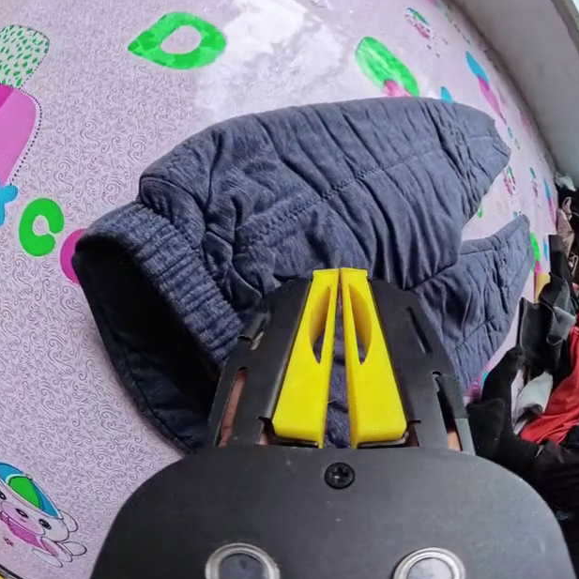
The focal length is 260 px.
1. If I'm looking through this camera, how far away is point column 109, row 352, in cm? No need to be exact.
Looks like 18 centimeters.
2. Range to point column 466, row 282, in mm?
Estimated at 316 millimeters.
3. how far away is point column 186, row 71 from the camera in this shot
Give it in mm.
Estimated at 218 millimeters.
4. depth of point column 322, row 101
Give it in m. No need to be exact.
About 0.29 meters from the camera.
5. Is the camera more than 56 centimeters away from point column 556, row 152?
Yes.
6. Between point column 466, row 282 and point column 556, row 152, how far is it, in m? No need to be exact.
Roughly 1.97 meters in a straight line.
